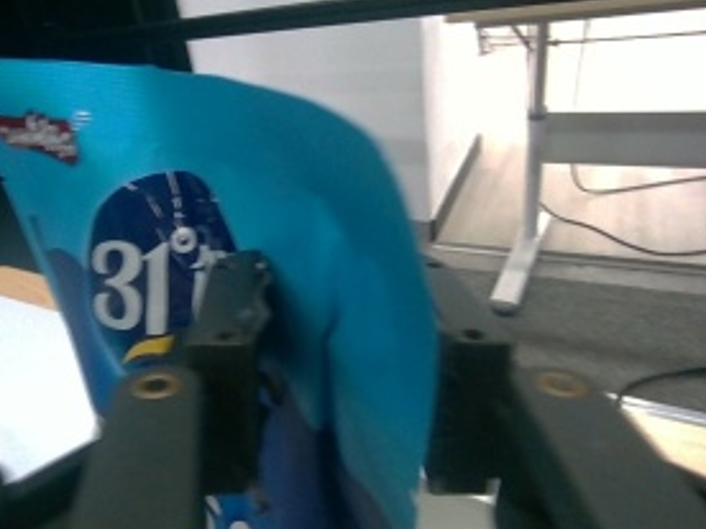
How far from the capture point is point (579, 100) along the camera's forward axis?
5.314ft

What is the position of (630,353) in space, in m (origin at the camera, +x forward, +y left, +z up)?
(1.333, -0.612, -0.200)

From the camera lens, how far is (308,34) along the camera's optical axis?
1599 mm

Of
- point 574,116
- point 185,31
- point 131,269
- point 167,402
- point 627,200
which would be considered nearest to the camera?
point 167,402

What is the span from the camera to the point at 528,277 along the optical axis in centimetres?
157.3

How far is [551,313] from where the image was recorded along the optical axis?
1477 millimetres

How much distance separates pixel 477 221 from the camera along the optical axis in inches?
74.91

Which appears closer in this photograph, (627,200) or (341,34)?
(341,34)

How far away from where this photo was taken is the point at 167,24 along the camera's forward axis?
113.0 centimetres

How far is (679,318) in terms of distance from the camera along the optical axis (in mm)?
1434

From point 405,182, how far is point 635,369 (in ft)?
2.66

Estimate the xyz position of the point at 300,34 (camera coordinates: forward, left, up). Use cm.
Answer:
(160.6, 15.5, 66.9)

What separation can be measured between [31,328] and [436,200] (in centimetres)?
146.8

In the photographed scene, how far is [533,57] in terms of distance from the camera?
1.46 meters

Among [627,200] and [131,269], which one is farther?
[627,200]

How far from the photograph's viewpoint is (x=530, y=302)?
1.51 metres

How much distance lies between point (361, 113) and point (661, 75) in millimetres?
839

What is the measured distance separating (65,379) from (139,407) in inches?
16.47

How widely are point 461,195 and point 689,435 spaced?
68.81 inches

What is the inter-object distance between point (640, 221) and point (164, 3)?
5.222 feet

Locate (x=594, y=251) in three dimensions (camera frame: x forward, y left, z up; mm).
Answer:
(1698, -683, 37)

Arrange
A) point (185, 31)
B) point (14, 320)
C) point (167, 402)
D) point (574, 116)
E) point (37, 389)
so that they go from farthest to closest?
1. point (574, 116)
2. point (185, 31)
3. point (14, 320)
4. point (37, 389)
5. point (167, 402)

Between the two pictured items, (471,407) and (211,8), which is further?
(211,8)
